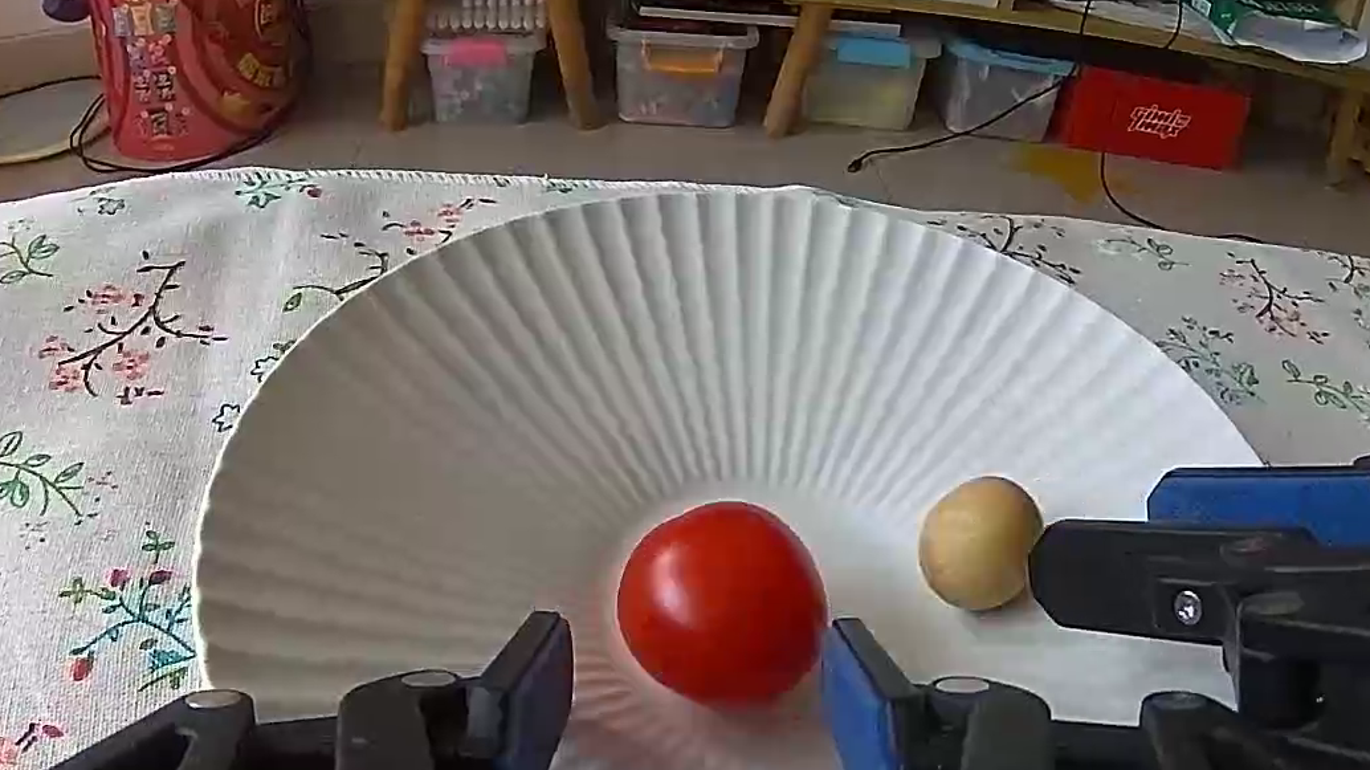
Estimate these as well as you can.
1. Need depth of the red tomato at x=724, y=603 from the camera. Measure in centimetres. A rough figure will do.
16 centimetres
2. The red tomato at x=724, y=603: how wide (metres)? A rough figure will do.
0.04 metres
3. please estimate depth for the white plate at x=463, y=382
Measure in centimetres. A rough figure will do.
21 centimetres
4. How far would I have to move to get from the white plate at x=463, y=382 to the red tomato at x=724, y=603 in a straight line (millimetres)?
80 millimetres
